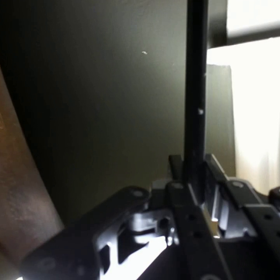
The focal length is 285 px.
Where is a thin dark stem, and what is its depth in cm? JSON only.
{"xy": [196, 89], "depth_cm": 14.5}
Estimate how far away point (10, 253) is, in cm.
38.5
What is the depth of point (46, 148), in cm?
77.8
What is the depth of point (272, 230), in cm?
9.1
